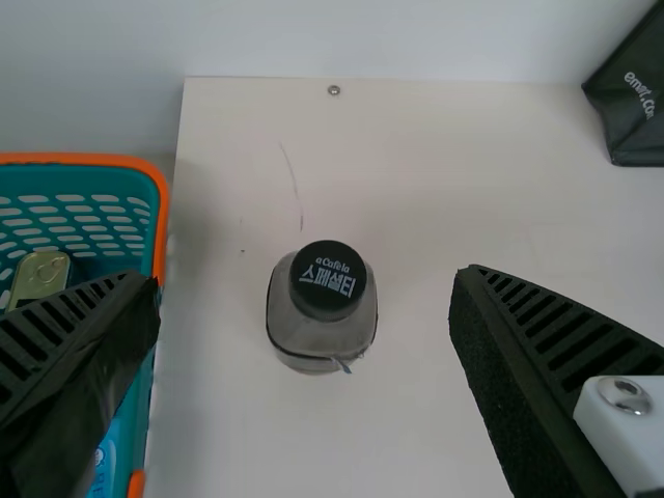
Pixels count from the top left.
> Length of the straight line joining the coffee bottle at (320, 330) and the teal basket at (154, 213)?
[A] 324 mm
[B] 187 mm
B
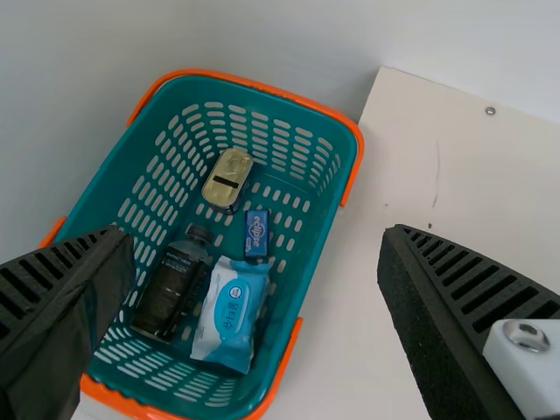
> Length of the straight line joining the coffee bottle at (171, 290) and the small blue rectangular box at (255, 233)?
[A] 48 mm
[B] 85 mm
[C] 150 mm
C
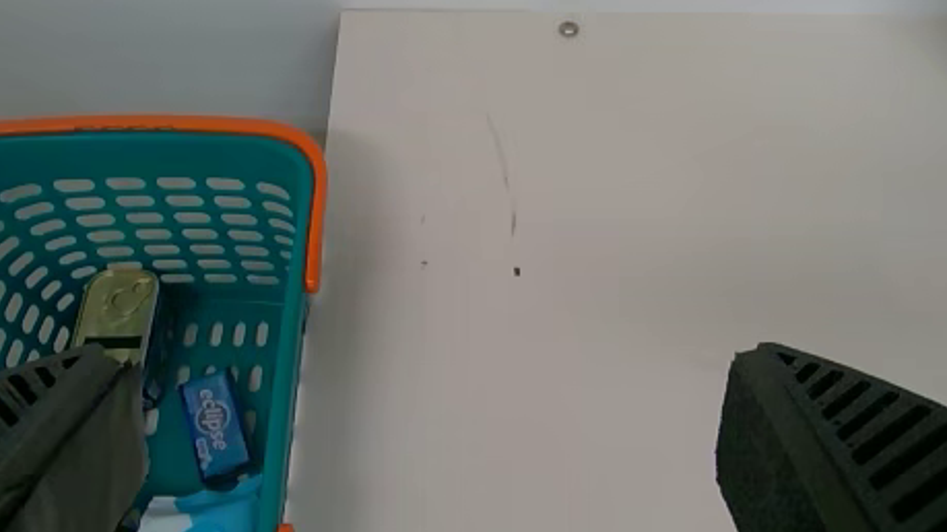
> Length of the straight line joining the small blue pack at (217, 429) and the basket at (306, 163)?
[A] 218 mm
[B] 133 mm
A
